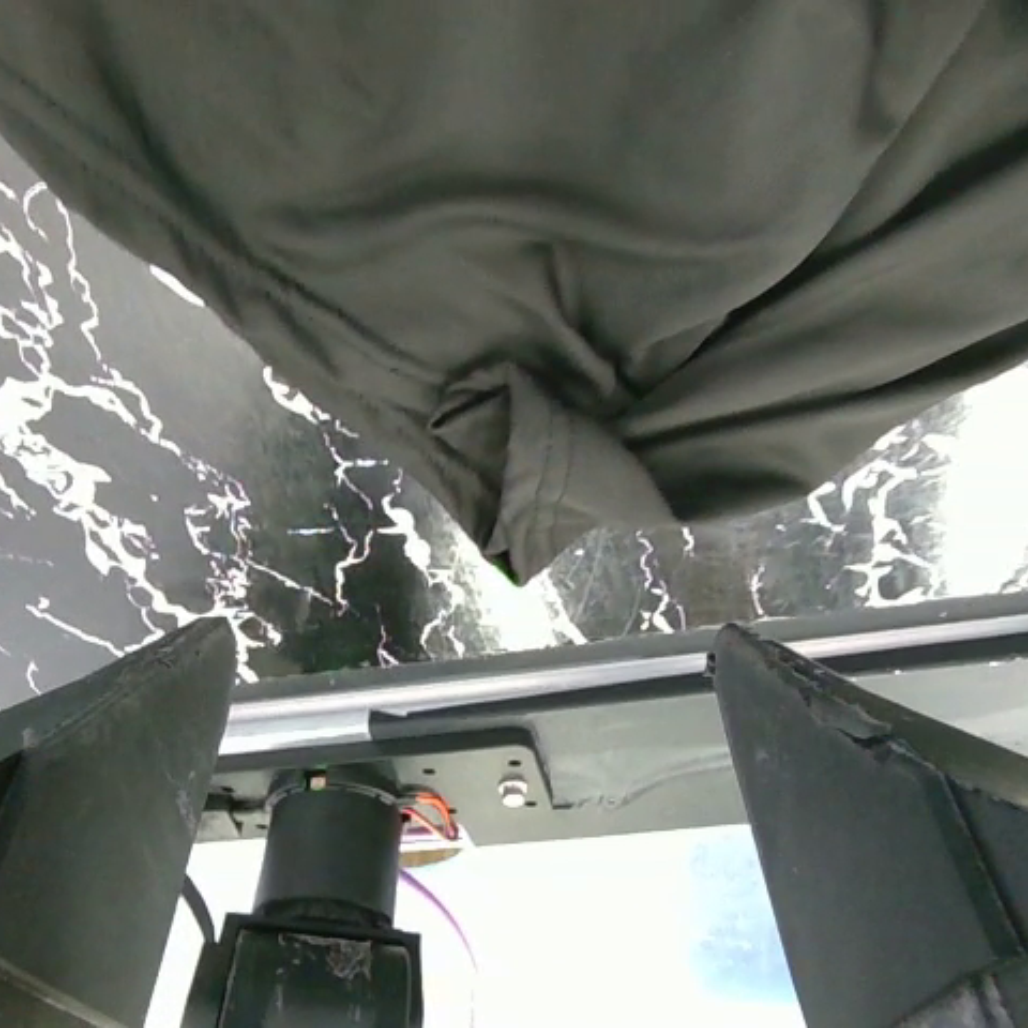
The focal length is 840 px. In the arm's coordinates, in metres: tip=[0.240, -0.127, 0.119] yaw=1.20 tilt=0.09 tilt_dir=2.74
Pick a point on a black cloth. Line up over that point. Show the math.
Black cloth: pixel (624, 262)
Going straight down, the gripper lands at: (481, 330)
Offset right in the image ≈ 0.035 m
Offset up in the image ≈ 0.020 m
Image right, in the arm's axes = (cos(yaw), sin(yaw)) = (cos(1.20), sin(1.20)) = (0.362, 0.932)
Image up, in the arm's axes = (-sin(yaw), cos(yaw)) = (-0.932, 0.362)
Move = offset right × image right + offset up × image up = 0.035 × (0.362, 0.932) + 0.020 × (-0.932, 0.362) = (-0.006, 0.040) m
New position = tip + move = (0.240, -0.127) + (-0.006, 0.040) = (0.234, -0.087) m
Length of the move = √((-0.006)² + 0.040²) = 0.040 m
Lined up to begin with (within 0.02 m)? 0.040 ≥ 0.02, so no
